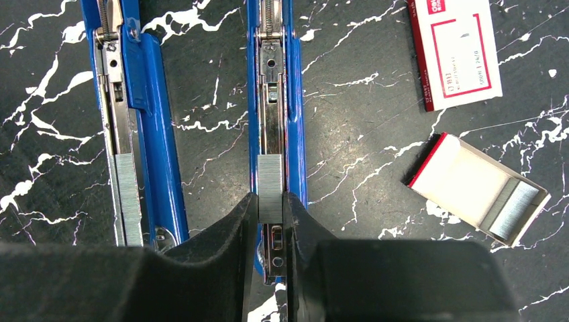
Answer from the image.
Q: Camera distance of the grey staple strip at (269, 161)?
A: 15cm
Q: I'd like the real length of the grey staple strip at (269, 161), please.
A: 4cm
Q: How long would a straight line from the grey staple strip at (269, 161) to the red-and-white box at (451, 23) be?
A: 13cm
